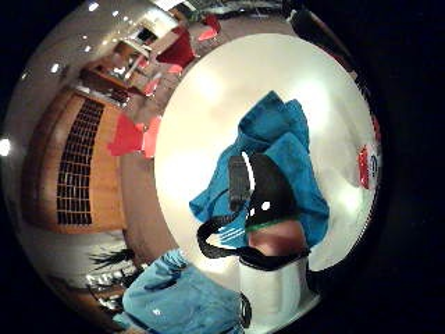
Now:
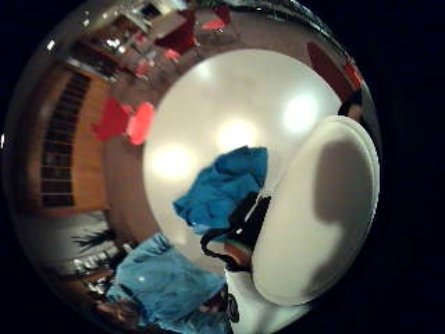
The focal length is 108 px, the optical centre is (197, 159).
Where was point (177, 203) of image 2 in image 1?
[194, 203]
